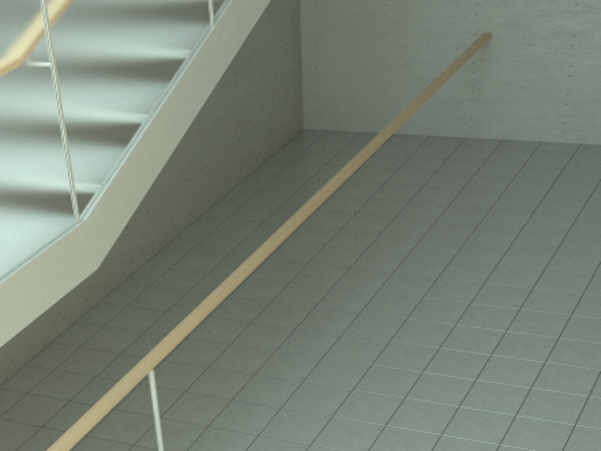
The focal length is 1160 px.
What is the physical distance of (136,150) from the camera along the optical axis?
5662mm

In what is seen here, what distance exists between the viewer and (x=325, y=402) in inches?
273

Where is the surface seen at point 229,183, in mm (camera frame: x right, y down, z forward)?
(-601, -333, 10235)

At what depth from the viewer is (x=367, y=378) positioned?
7.19m

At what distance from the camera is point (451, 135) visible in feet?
36.3

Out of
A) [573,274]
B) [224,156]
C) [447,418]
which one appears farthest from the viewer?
[224,156]

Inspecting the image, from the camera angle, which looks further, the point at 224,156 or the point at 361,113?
the point at 361,113

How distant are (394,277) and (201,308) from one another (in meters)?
2.54

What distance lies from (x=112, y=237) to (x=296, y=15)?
5979 mm

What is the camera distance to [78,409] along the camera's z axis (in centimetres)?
702

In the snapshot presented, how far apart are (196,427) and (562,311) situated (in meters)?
2.57

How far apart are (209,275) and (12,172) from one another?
400cm

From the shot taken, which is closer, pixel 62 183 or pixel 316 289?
pixel 62 183

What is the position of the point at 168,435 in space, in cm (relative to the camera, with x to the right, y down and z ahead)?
(-75, 117, 668)

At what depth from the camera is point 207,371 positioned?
738cm

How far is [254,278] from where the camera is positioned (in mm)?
8619

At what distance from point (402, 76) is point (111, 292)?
373 cm

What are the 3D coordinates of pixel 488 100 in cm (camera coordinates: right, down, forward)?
(156, -97, 1085)

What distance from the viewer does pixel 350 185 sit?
33.4 ft

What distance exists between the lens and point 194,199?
966 centimetres

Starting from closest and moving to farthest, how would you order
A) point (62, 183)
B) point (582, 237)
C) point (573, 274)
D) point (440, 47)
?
point (62, 183), point (573, 274), point (582, 237), point (440, 47)

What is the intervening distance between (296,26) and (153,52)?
5.53 metres

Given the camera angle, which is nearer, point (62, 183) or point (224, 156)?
point (62, 183)
